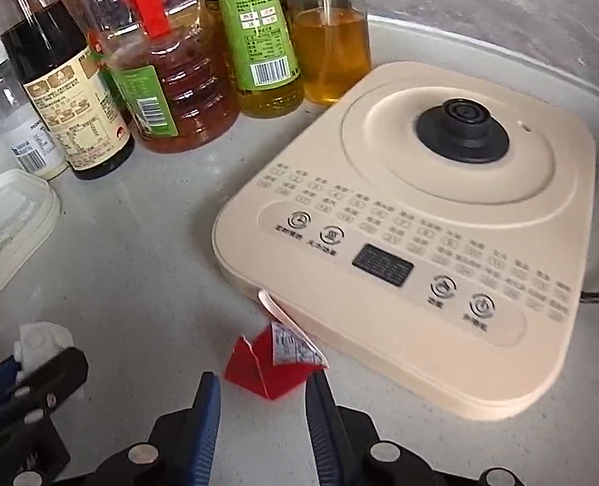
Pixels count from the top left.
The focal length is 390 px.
Give the depth of the point at <124, 123> relative to the camera. Tell me briefly.
Answer:
I'd say 27.4 centimetres.
Need to know if the red wrapper at <270, 363> is further from the camera than the point at <58, 223>. Yes or no?
Answer:
no
What is the distance between the camera and the point at <447, 51>? Tell me briefly.
Answer:
Maybe 25.6 centimetres.
In the actual world, the point at <357, 292> is how far from the red wrapper at <270, 363>? Tell me briefly.
Answer:
I'd say 4.6 centimetres.
From where this photo was taken, how far away is the point at <83, 109>? Tell me briefly.
Answer:
Its depth is about 23.3 centimetres.
What's the depth to the point at <362, 227>? Tell me briefly.
Answer:
The camera is 17.2 centimetres from the point at <362, 227>.
Could you work out the distance between the point at <362, 227> and the point at <83, 109>? Tell me briefly.
Answer:
Best guess: 20.7 centimetres.
